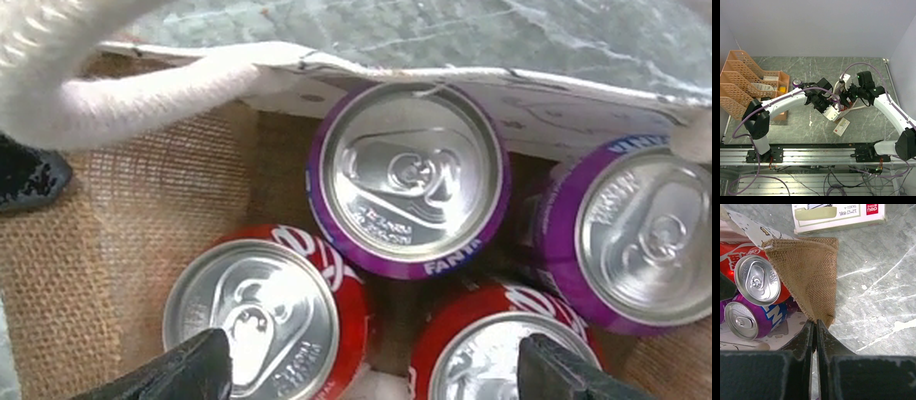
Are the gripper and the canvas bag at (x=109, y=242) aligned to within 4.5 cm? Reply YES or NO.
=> NO.
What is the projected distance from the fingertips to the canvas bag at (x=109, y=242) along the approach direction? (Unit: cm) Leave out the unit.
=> 3.0
